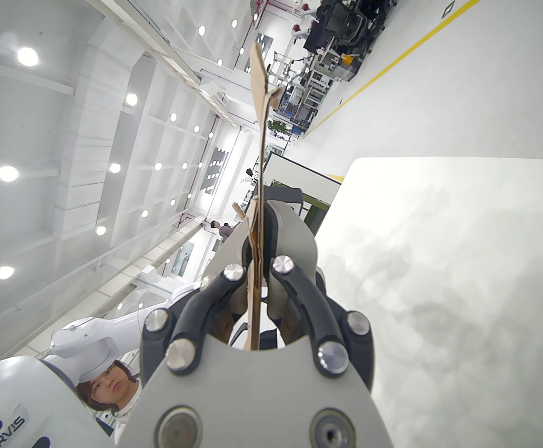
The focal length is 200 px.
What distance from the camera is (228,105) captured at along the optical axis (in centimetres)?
569.9

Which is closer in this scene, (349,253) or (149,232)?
(349,253)

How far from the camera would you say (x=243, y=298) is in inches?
3.28

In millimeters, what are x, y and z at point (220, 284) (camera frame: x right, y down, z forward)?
(-19, 28, 77)

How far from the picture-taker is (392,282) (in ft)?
0.929

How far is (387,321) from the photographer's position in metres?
0.264

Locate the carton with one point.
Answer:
[259, 85]

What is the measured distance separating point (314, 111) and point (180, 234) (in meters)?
4.895

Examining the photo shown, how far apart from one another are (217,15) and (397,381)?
6.898 m

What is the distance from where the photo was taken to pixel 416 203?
297mm

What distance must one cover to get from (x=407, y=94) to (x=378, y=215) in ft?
6.022

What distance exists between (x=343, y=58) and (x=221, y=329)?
13.371 feet

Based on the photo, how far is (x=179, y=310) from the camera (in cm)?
7.5

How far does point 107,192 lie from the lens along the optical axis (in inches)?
164.02

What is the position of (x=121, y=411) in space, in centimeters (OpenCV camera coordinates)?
(-59.1, 79.2, 69.5)

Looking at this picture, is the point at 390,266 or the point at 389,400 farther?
the point at 390,266

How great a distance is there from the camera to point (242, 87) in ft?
14.848

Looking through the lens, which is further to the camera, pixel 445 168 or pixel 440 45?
pixel 440 45
